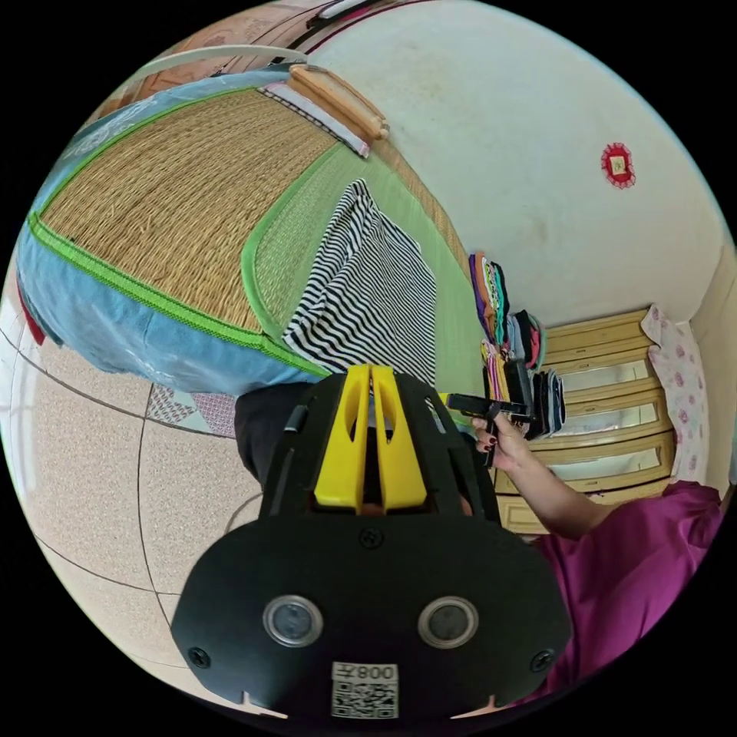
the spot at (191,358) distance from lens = 23.3 cm
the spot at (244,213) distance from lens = 25.9 cm
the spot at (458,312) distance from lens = 103.4 cm
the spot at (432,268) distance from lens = 85.2 cm
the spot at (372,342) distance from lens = 42.8 cm
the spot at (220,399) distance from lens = 84.6 cm
